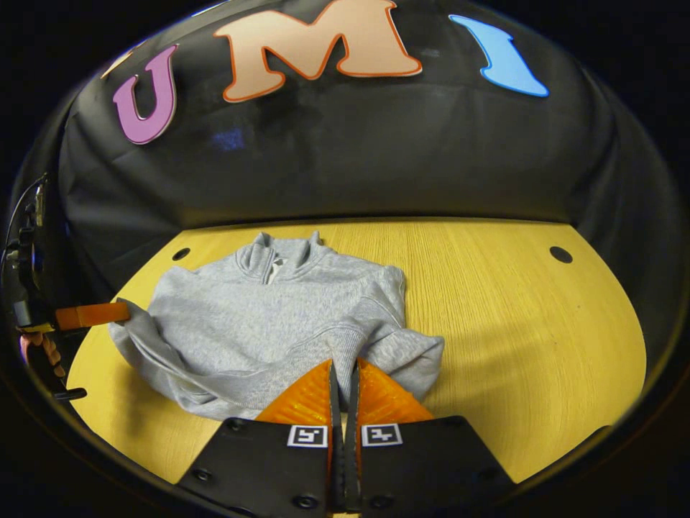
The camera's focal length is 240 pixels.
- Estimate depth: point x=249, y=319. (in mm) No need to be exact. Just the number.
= 261
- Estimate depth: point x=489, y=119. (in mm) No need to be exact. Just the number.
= 286
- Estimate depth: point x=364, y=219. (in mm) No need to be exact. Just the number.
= 469
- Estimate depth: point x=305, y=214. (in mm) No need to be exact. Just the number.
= 477
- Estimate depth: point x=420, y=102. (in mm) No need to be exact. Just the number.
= 296
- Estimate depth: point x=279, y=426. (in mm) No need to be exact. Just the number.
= 62
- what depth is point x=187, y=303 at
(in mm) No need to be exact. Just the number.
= 281
